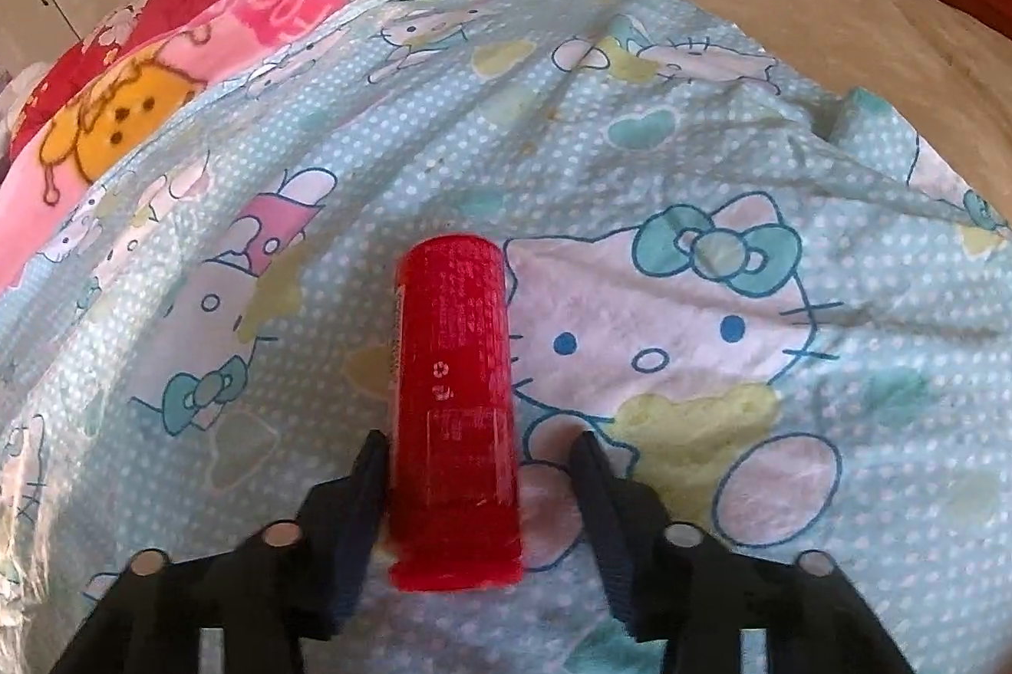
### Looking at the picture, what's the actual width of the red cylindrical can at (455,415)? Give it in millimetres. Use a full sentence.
From the image, the width of the red cylindrical can at (455,415) is estimated at 28 mm.

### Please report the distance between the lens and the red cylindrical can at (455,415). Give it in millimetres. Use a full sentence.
From the lens, the red cylindrical can at (455,415) is about 106 mm away.

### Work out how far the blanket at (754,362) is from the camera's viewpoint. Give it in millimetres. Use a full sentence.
The blanket at (754,362) appears at a camera distance of 104 mm.

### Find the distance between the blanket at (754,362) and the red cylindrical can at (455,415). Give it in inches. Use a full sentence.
Between the blanket at (754,362) and the red cylindrical can at (455,415), the distance is 3.0 in.

